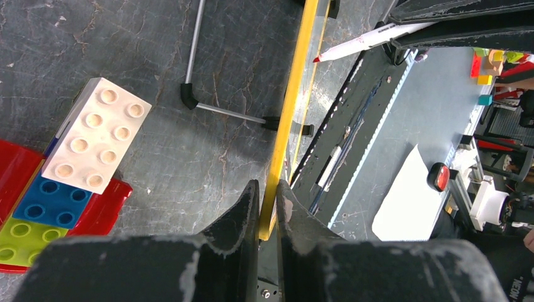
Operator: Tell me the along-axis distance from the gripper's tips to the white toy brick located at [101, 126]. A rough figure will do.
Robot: 3 centimetres.
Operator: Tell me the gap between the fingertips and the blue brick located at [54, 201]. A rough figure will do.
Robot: 13 centimetres.
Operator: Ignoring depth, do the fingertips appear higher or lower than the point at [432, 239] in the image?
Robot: Higher.
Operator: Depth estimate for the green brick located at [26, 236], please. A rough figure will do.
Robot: 17 centimetres.
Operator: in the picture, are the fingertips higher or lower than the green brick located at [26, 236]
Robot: Higher.
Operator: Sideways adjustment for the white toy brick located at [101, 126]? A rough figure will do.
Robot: Left by 10 centimetres.
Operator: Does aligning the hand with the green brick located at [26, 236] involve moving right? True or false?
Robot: False.
